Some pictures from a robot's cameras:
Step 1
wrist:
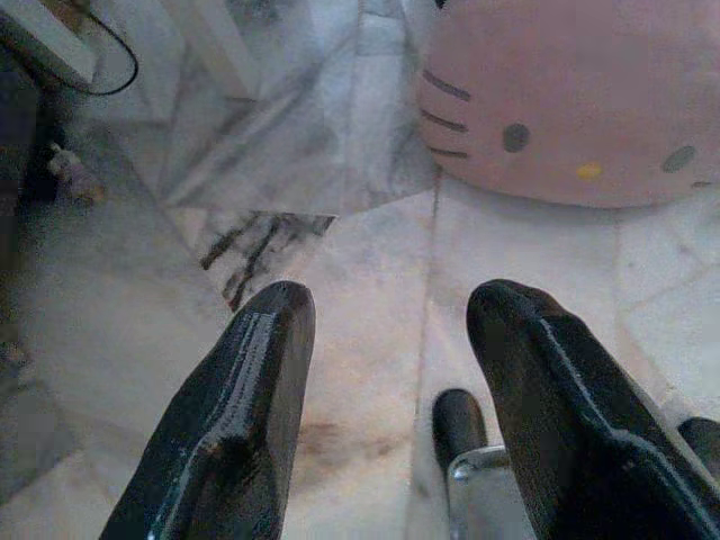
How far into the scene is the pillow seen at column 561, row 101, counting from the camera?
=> 0.503 m
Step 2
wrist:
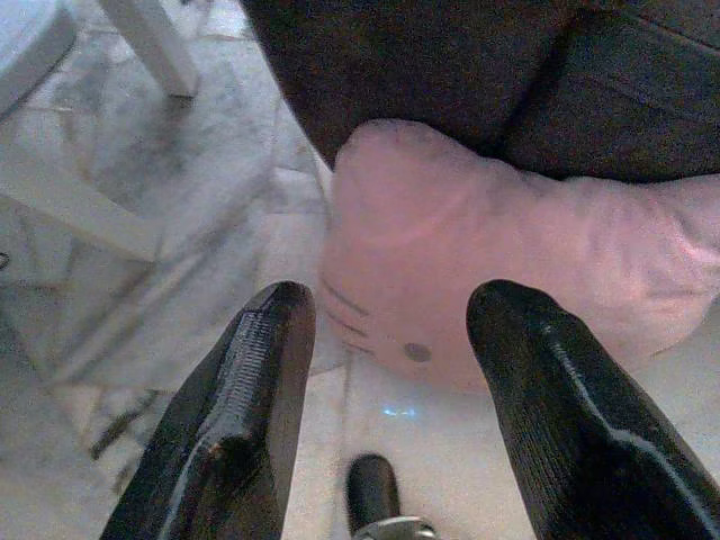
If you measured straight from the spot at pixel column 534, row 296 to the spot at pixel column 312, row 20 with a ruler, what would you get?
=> 0.276 m
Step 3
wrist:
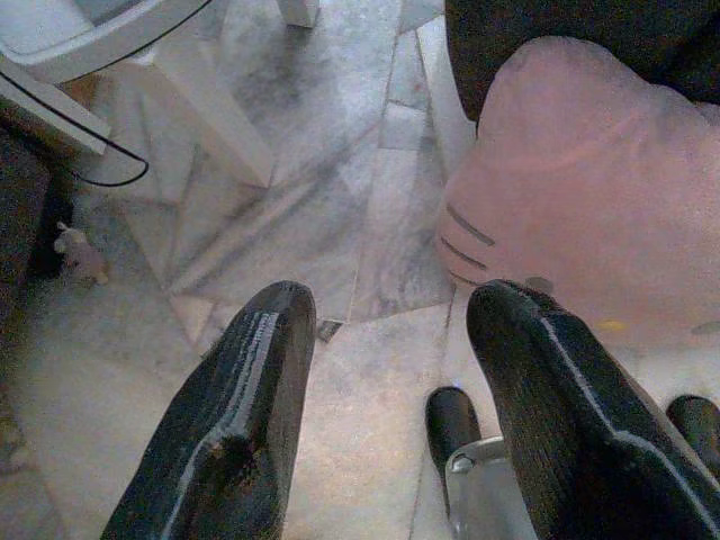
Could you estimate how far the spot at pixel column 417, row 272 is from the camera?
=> 0.680 m
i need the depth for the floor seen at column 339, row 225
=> 0.707 m
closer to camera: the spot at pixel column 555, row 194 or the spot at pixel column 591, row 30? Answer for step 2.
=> The spot at pixel column 591, row 30
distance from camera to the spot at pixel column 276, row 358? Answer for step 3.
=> 0.068 m
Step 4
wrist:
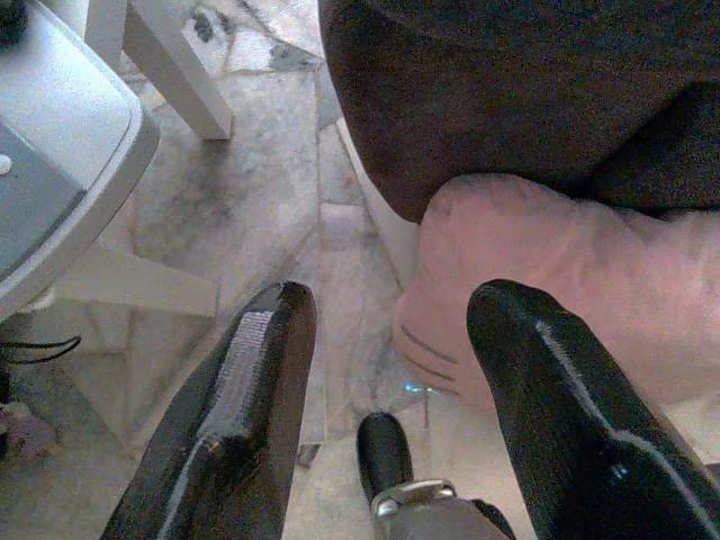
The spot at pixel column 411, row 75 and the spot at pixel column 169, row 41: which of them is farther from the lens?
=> The spot at pixel column 169, row 41
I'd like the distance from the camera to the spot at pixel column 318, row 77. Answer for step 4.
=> 0.759 m
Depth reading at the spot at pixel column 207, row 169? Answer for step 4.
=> 0.740 m
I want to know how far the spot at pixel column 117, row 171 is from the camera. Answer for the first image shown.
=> 0.769 m
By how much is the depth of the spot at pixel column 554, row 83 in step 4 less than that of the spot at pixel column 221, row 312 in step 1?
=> 0.437 m
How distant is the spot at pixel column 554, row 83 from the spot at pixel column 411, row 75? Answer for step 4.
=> 0.083 m
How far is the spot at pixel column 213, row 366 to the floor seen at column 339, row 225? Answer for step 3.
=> 0.645 m
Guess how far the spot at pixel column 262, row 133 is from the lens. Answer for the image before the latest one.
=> 0.749 m
